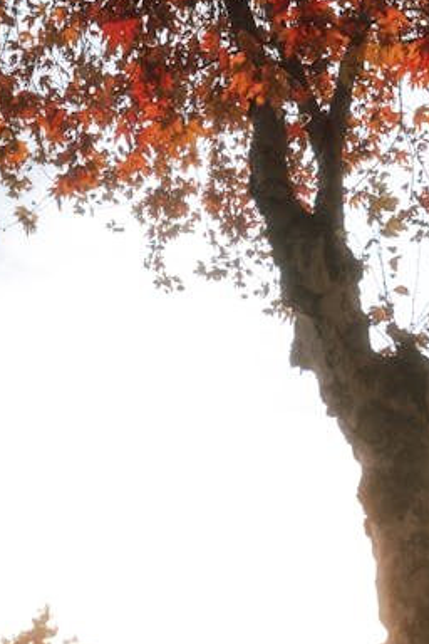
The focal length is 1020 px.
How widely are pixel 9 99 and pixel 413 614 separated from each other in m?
6.91

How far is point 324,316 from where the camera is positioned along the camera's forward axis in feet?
22.8

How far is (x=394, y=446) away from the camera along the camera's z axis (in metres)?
6.29

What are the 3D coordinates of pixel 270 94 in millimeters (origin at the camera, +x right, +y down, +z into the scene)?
(422, -1716, 7735)

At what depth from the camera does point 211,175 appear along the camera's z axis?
13.0 meters

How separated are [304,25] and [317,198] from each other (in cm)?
147

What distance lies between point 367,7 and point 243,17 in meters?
1.02

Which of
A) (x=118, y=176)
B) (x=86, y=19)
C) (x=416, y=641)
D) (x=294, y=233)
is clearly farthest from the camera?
(x=118, y=176)

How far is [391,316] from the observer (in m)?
10.3

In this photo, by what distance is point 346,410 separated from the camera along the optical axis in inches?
263

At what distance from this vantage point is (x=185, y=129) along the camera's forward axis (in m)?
10.4

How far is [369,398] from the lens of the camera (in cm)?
650

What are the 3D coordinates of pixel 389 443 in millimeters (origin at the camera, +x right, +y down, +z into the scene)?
(1079, 750, 6308)

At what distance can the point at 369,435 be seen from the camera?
6.41 metres

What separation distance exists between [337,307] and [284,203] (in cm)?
105

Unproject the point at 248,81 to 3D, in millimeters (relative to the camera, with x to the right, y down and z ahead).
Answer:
(259, -1825, 7766)

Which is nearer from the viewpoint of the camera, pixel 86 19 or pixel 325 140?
pixel 325 140

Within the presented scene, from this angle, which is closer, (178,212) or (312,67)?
(312,67)

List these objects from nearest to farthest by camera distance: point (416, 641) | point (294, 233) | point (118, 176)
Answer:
point (416, 641)
point (294, 233)
point (118, 176)

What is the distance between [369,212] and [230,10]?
3.88m

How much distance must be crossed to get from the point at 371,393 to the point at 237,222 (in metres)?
6.85

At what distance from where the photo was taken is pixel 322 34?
26.5ft

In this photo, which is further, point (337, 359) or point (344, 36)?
point (344, 36)
